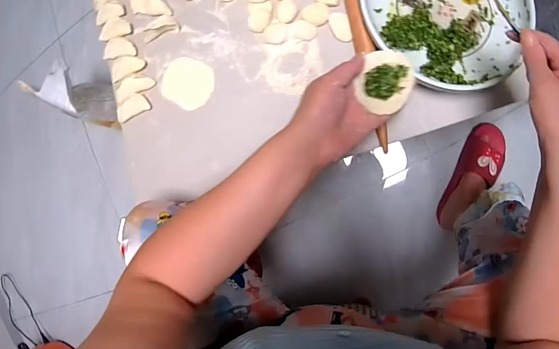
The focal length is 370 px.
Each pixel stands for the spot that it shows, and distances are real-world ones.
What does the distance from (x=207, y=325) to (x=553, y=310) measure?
1.295 feet

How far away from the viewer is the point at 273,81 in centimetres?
50.0

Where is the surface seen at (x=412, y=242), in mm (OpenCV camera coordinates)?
(306, 160, 804)

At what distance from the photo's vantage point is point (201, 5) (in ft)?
1.686

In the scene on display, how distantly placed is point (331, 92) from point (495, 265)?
1.021 feet

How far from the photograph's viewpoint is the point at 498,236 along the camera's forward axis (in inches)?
19.32

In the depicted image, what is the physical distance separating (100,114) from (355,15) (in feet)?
1.912

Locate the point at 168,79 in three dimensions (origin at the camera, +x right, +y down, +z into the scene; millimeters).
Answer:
(-169, -143, 531)

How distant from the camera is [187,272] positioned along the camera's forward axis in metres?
0.333

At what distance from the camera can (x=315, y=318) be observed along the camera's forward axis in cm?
47.6

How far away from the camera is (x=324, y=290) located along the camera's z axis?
2.791 feet

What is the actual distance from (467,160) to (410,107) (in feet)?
1.245

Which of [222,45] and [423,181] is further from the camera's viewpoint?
[423,181]

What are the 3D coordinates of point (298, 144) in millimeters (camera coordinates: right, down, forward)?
(18, -28, 343)

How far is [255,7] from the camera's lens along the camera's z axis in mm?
486

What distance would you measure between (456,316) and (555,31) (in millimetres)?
422

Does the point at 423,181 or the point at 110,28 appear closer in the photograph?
the point at 110,28

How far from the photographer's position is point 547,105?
254mm

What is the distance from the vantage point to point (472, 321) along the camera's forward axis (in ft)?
1.281

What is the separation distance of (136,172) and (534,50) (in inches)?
21.71
